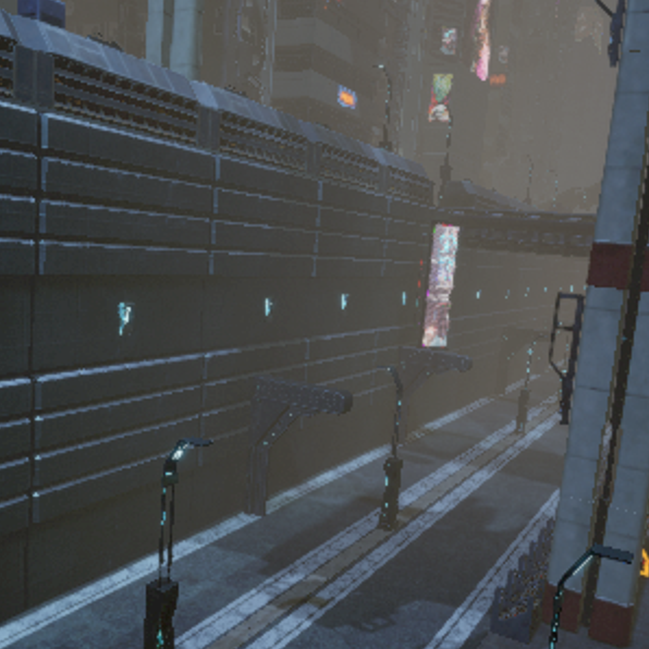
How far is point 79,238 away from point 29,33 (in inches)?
184

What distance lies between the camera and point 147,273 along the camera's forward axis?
19.0m

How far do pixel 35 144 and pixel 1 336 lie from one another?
14.1 ft

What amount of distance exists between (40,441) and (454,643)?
11.3m

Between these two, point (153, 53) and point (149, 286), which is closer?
point (149, 286)

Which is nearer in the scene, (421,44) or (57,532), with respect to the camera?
(57,532)

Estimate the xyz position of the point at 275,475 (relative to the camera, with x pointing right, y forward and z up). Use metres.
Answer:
(-1.83, 26.30, -5.79)

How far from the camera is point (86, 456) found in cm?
1793

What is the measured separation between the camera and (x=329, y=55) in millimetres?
43854

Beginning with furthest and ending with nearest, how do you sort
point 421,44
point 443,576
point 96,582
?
point 421,44, point 443,576, point 96,582

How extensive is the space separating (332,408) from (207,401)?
3.93 meters

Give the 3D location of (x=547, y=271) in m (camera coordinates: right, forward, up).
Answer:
(19.17, 59.38, 4.46)

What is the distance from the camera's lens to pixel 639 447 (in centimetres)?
1692

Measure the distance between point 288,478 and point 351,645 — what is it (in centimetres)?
1081

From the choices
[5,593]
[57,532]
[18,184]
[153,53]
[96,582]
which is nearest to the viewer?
[18,184]

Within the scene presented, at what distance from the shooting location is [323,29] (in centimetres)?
4237

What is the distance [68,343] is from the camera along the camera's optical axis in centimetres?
1730

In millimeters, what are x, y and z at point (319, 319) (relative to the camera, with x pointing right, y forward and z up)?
(-183, 27616, 162)

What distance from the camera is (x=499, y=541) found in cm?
2367

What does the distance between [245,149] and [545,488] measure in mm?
18859

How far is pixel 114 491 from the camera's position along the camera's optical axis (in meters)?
18.9

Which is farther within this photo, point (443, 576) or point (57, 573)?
point (443, 576)

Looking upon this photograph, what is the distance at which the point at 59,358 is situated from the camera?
56.2ft
